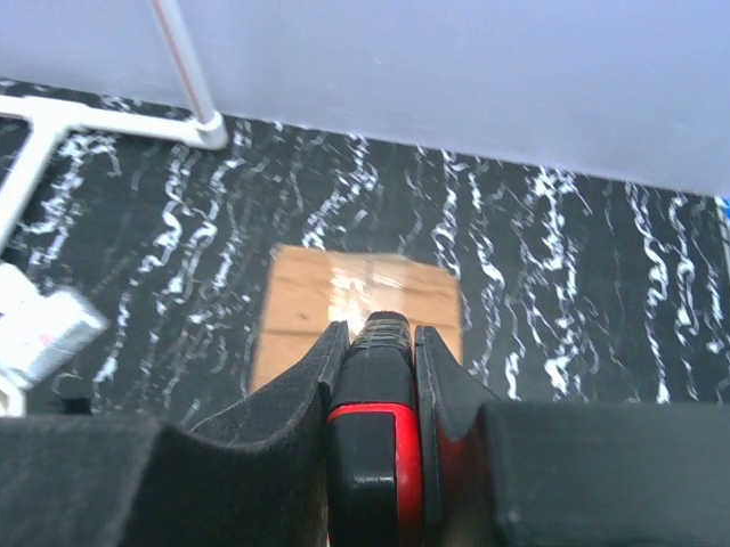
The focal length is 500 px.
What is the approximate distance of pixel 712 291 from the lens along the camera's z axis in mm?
592

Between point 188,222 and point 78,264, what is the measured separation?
4.95 inches

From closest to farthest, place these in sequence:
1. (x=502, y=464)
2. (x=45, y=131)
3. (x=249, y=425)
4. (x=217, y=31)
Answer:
(x=502, y=464) < (x=249, y=425) < (x=217, y=31) < (x=45, y=131)

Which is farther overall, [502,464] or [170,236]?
[170,236]

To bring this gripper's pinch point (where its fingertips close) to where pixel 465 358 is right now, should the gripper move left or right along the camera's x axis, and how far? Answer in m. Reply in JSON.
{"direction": "right", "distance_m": 0.108}

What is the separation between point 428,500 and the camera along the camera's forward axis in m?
0.084

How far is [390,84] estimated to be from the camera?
0.598 metres

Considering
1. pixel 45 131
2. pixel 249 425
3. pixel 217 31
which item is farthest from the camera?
pixel 45 131

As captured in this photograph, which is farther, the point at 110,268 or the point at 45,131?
the point at 45,131

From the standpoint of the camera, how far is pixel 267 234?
60.6 cm

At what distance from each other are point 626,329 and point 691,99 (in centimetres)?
27.8

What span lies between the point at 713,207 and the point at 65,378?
82.2 centimetres

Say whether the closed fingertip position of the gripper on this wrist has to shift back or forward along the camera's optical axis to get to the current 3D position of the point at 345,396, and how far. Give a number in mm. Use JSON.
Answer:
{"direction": "back", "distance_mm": 49}

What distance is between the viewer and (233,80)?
0.634 m

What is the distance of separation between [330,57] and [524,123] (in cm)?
25.2

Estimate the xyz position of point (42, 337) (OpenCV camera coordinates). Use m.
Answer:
(-0.137, 0.028, 0.222)

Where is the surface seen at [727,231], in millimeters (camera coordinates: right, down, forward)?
(499, -58, 635)

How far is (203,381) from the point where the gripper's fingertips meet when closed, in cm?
42.7

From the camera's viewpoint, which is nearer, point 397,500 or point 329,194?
point 397,500

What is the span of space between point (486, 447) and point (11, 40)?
0.801 metres

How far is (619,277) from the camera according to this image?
1.958 ft

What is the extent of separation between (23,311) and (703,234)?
73.1cm

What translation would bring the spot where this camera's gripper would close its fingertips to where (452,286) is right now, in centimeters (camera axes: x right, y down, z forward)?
(9.7, -0.4, 42.5)

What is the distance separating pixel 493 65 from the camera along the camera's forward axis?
1.802ft

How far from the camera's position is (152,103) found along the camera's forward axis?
68.9 cm

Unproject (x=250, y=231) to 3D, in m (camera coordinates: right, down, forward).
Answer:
(-0.135, -0.050, 0.607)

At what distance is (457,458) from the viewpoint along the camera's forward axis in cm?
5.3
